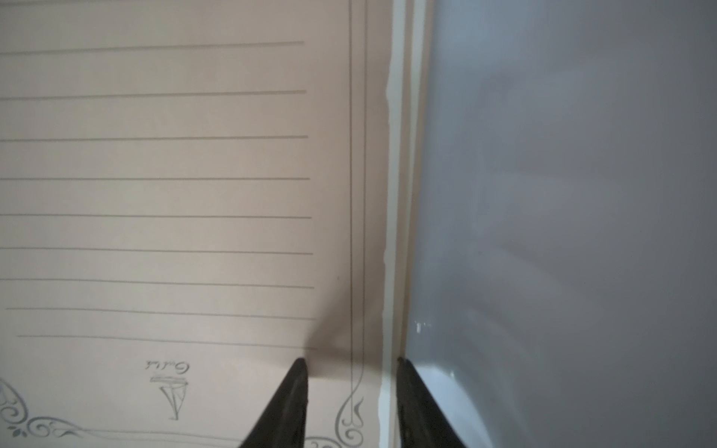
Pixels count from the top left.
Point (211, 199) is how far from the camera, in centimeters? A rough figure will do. 8cm.
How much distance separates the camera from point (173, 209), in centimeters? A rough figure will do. 8cm.
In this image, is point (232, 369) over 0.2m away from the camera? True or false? False.
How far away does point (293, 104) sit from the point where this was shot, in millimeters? 73mm.
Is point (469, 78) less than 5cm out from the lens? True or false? False.
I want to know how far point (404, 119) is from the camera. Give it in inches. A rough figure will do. 3in.
